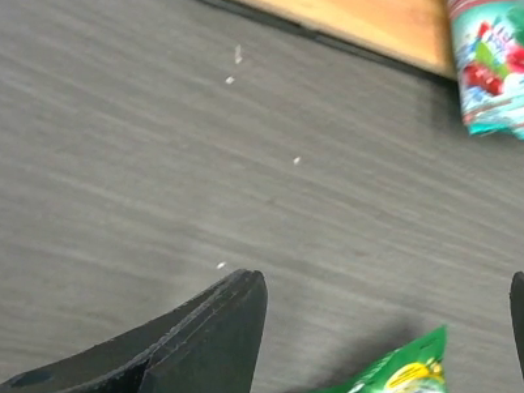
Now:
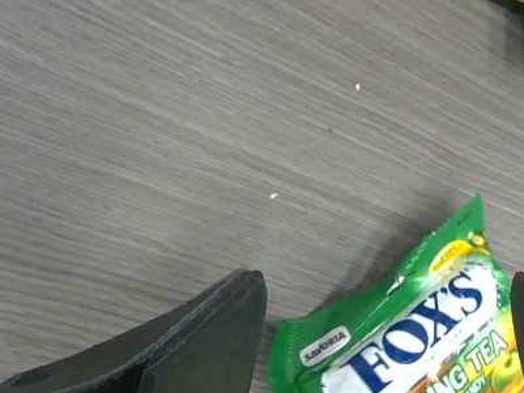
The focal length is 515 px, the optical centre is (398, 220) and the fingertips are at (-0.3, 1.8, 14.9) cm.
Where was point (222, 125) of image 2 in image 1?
[170, 204]
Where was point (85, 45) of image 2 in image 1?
[40, 139]
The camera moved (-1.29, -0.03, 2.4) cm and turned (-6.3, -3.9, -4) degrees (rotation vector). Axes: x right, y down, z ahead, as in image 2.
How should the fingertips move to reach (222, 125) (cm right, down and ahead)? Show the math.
Same point in image 1: (170, 204)
Lens distortion: small
With the camera's turn undone = (170, 204) rotated by (6.3, 3.9, 4) degrees = (212, 134)
Shift in x = 212 - 222 = -10 px
Pixels from centre = 212 - 398 = -186 px
Depth = (focal length * move right - pixels from centre * move ahead) / shift = (515 * (-1.29) - (-186) * 2.4) / (-10) = (-664.35 - (-446.4)) / (-10) = -217.95 / (-10) = 21.8 cm
Right of the camera = (x - centre x) * depth / focal length = (222 - 398) * 21.8 / 515 = -7.5 cm
Down from the camera = (y - centre y) * depth / focal length = (125 - 220) * 21.8 / 515 = -4.0 cm
Offset = (right, down, depth) - fingertips = (-7.5, -4.0, 21.8) - (-0.3, 1.8, 14.9) = (-7.2, -5.8, 6.9) cm
If I closed now, would that point be between the fingertips? no
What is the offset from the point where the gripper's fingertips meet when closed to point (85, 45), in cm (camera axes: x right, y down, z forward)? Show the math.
Same point in image 1: (40, 139)
Lens distortion: too large to triangulate
Depth by eye ~ 19.9 cm
Right of the camera ~ -12.3 cm
Down from the camera ~ -6.9 cm
Offset = (right, down, depth) - fingertips = (-12.3, -6.9, 19.9) - (-0.3, 1.8, 14.9) = (-12.0, -8.7, 5.0) cm
If I closed now, would that point be between the fingertips? no
